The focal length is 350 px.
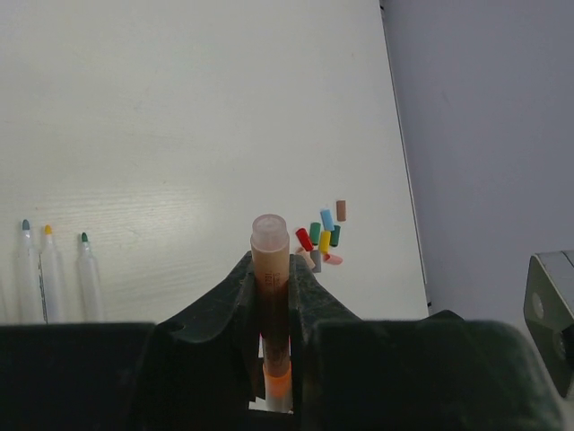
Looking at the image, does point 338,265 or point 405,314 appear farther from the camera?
point 405,314

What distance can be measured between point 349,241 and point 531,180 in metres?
0.375

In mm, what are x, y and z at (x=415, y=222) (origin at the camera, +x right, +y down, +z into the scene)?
(278, 4, 773)

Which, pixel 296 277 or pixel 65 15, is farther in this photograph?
pixel 65 15

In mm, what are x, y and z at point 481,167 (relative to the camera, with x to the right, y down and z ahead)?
(377, -104, 685)

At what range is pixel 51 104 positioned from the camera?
0.267 meters

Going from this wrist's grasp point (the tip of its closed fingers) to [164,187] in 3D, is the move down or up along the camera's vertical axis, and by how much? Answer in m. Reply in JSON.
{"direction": "up", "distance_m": 0.047}

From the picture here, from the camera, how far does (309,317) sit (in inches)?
3.17

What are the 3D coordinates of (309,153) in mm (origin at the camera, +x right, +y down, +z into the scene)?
(28, -95, 493)

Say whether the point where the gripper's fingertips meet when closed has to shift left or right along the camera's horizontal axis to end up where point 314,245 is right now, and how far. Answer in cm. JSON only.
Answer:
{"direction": "right", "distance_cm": 3.9}

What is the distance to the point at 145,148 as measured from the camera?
1.045 ft

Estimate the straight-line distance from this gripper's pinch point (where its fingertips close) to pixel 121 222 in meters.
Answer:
0.200

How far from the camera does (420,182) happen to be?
2.518 feet

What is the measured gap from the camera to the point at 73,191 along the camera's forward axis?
0.889 ft

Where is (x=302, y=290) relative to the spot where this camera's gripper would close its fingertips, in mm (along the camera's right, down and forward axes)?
(10, 4, -50)

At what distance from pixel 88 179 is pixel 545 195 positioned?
705mm

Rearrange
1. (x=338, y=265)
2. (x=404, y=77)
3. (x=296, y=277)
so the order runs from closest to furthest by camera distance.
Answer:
(x=296, y=277) → (x=338, y=265) → (x=404, y=77)

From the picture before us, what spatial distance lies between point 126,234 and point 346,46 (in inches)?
19.70

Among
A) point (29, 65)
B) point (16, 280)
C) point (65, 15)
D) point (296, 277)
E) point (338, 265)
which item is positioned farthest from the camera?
point (338, 265)

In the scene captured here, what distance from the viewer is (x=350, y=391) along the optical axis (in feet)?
0.101

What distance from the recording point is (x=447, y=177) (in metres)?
0.728

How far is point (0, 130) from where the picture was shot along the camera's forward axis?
242 millimetres

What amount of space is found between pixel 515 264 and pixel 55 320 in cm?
72.3

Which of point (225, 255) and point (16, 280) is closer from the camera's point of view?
point (16, 280)

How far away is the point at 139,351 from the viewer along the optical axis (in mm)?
36

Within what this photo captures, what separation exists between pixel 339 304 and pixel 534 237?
2.288 feet

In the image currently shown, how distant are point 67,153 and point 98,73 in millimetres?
77
